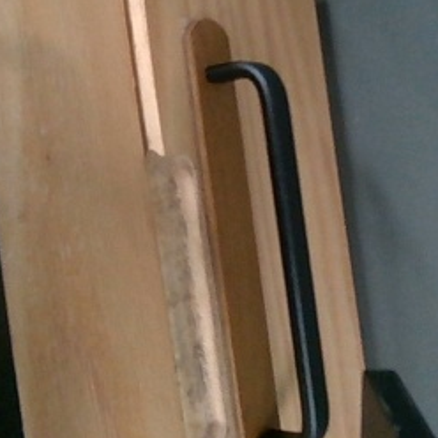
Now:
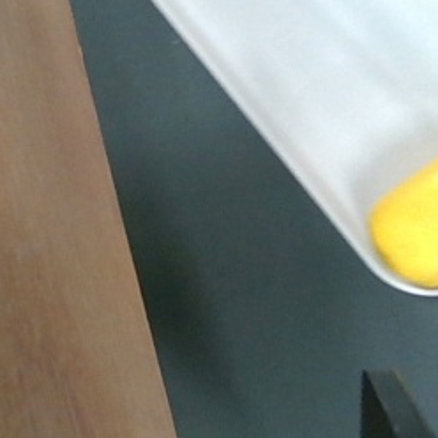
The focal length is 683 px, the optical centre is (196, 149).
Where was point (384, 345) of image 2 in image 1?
out of view
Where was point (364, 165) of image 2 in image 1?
out of view
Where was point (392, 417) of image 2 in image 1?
on the gripper
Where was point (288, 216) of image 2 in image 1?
out of view
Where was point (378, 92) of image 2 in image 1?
out of view
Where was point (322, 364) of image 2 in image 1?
out of view
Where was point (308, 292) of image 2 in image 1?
out of view
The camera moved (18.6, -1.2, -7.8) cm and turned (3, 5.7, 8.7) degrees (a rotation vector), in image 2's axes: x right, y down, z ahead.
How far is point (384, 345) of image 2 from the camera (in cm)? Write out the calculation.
In image 1: out of view, so can't triangulate
Depth by eye ≈ 35.6 cm
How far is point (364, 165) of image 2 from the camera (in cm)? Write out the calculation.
In image 1: out of view, so can't triangulate
Depth by eye ≈ 35.0 cm
